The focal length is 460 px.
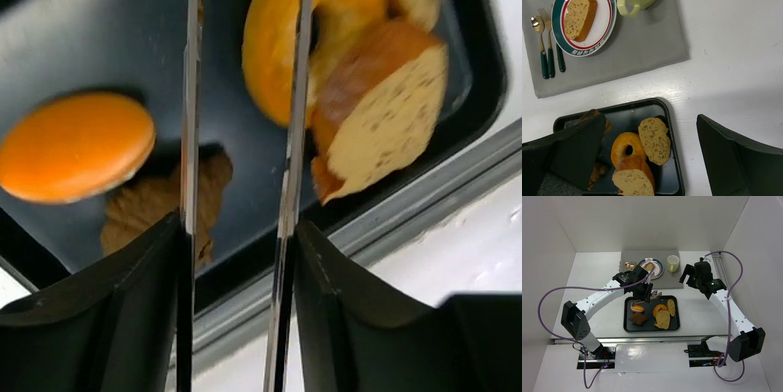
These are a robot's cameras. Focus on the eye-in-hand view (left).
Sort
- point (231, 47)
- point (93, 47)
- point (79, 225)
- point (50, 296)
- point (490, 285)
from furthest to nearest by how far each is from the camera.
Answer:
point (490, 285) → point (79, 225) → point (231, 47) → point (93, 47) → point (50, 296)

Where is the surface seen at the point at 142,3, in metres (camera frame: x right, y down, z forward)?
(-0.066, -0.106, 0.245)

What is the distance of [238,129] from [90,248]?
0.419ft

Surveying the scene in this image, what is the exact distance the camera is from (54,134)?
0.230 m

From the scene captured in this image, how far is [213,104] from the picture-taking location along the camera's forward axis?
0.283 metres

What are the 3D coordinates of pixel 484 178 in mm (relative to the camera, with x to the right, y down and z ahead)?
(186, -15, 378)

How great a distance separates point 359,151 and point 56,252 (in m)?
0.206

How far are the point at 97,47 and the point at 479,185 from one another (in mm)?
312

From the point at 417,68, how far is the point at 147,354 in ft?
0.666

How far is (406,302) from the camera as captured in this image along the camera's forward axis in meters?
0.080

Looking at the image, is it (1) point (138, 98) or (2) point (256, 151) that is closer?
(1) point (138, 98)

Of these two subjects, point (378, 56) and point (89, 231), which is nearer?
point (378, 56)

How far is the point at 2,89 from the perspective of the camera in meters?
0.246

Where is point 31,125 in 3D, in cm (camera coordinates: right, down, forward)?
(-12.0, -3.7, 23.3)

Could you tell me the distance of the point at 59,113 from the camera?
234 mm

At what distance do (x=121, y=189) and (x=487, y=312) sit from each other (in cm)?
26.3

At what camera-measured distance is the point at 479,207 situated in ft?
1.256

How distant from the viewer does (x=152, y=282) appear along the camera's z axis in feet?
0.350

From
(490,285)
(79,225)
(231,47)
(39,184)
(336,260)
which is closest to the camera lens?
(336,260)

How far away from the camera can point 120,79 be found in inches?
10.25

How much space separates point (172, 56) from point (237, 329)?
0.735 feet

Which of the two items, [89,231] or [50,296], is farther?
[89,231]

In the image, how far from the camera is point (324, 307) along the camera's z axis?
3.10 inches
